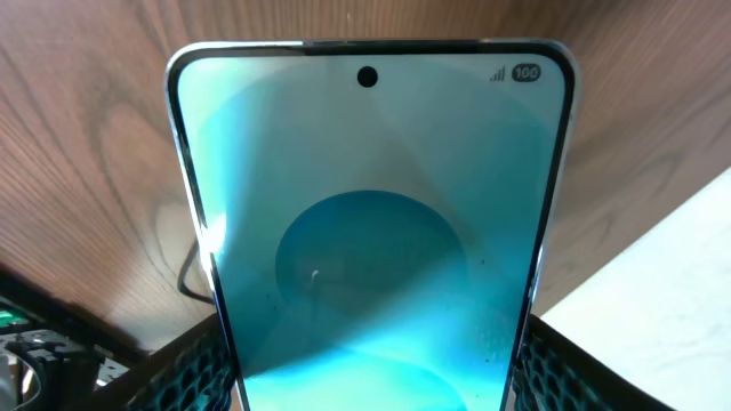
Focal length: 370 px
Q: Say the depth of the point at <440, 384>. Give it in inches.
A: Approximately 3.7 inches.
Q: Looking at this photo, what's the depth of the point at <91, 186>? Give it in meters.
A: The depth is 0.264 meters.
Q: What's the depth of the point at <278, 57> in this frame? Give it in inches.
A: I'd say 2.6 inches.
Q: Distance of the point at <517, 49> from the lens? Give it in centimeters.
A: The point at <517, 49> sits about 6.2 centimeters away.
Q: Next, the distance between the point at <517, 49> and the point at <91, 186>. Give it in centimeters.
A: My estimate is 30.1 centimeters.
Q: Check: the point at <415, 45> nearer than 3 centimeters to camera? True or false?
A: false
